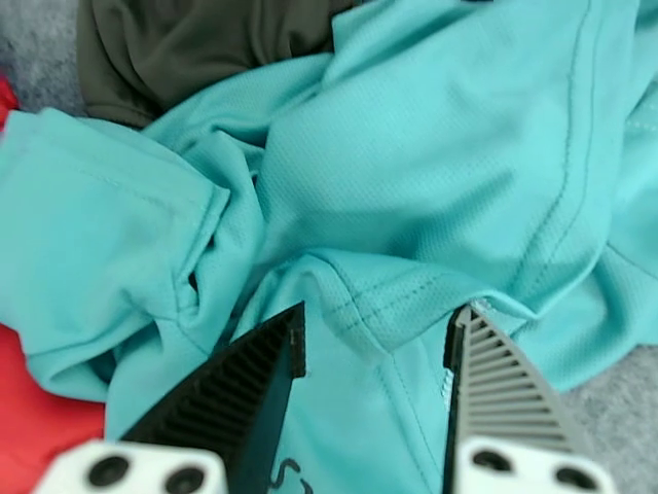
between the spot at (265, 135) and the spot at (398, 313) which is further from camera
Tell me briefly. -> The spot at (265, 135), it's more distant.
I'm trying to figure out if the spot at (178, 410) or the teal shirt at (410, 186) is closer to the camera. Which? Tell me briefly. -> The spot at (178, 410) is nearer the lens.
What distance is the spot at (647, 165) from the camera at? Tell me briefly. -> Close to 153mm.
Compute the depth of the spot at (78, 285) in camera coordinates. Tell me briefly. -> Depth: 136mm.
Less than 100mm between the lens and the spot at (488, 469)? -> yes
